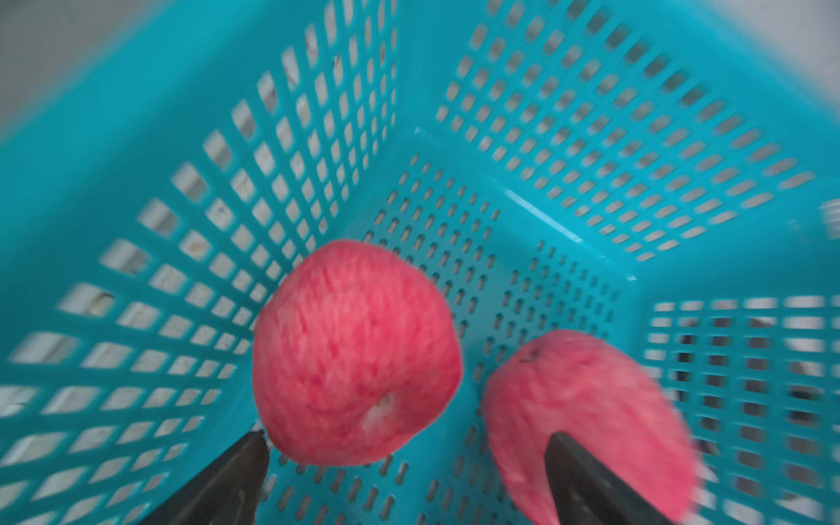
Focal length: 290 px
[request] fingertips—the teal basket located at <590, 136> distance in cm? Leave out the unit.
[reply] 16.1
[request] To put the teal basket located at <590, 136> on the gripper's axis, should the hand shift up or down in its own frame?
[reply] up
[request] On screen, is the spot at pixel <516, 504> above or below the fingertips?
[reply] below
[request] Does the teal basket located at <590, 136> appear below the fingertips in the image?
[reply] no
